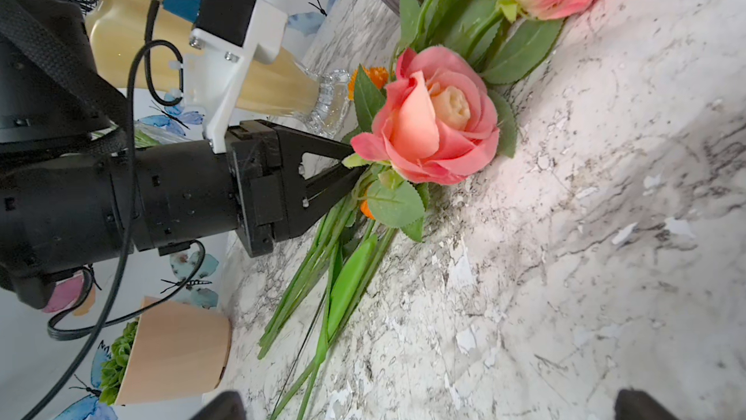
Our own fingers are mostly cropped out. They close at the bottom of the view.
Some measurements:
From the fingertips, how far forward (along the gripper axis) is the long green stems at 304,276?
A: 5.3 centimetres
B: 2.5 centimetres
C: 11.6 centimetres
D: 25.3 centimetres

D

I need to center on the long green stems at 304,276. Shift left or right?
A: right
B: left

B

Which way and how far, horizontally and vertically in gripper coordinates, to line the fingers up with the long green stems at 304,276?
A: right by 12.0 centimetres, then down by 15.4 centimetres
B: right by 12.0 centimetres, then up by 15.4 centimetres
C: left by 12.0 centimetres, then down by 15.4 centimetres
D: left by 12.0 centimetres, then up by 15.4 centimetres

C

